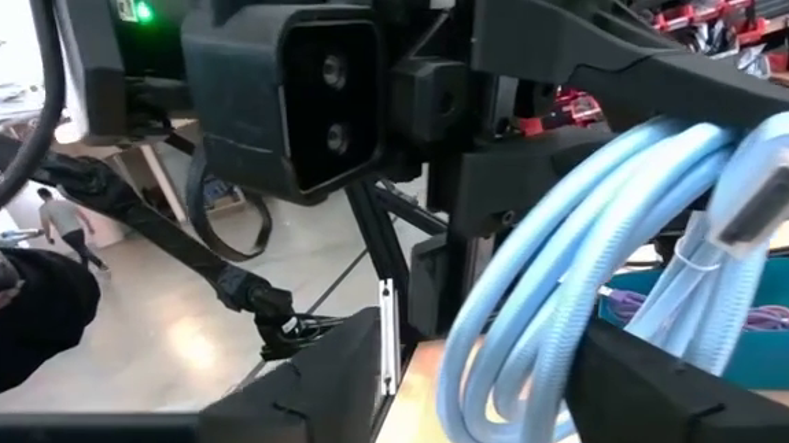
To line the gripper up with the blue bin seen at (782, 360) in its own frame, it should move 29.3 cm right and 16.3 cm down.
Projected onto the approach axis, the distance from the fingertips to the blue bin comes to 21.5 cm.
